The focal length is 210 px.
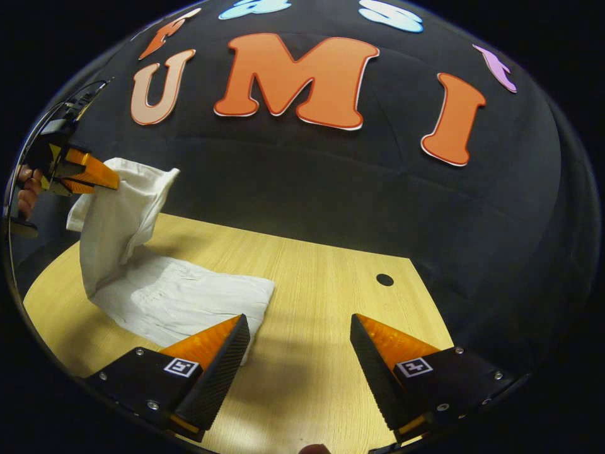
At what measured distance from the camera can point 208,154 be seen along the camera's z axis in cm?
35.0

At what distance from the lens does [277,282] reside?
319 mm

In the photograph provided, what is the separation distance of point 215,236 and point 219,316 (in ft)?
0.859

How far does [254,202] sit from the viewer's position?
0.413 m

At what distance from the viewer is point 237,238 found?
1.406 feet

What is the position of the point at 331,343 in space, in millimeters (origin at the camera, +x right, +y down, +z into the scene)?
(39, 171, 219)

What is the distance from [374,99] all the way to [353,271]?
350 millimetres

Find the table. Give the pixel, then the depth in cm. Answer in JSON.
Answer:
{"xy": [322, 302], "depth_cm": 29.0}

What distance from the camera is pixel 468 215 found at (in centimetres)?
34.1

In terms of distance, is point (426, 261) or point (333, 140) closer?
point (333, 140)

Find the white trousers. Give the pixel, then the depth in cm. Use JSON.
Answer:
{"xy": [171, 302], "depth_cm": 19.5}

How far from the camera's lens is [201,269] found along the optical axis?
28.6 cm

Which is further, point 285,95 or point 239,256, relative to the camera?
point 239,256

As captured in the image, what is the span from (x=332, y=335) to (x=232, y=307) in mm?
137

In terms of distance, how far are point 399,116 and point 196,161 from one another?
39.8 centimetres

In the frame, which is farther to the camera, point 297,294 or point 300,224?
point 300,224

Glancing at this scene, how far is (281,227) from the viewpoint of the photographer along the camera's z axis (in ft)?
1.462

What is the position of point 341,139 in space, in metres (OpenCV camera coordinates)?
(0.065, -0.163, 0.297)

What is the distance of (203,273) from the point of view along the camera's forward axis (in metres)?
0.273
